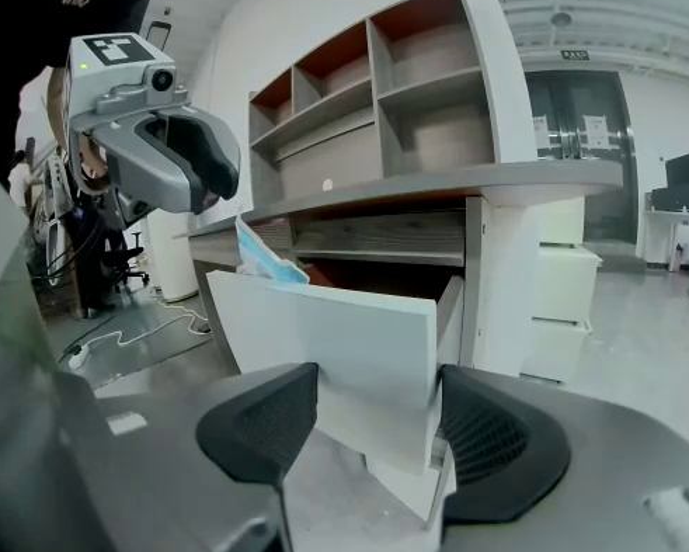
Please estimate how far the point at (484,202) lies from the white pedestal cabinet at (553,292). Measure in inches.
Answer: 31.1
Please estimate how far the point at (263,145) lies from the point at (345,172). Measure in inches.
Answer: 16.2
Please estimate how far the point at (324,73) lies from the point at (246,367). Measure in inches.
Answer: 36.0
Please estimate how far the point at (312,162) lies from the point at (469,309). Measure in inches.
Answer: 31.1
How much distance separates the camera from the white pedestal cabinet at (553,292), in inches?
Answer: 21.8
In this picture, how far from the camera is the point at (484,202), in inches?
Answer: 5.4
